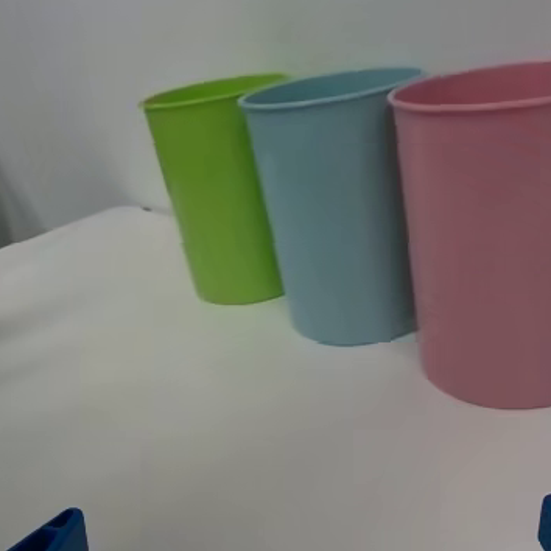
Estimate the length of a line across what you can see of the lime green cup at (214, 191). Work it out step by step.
Physical size ≈ 25.9 cm
Endpoints: (214, 81), (214, 302)
Apparent size = 302 − 81 = 221 px
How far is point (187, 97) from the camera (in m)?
0.699
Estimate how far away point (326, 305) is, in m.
0.567
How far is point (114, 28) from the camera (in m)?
0.909
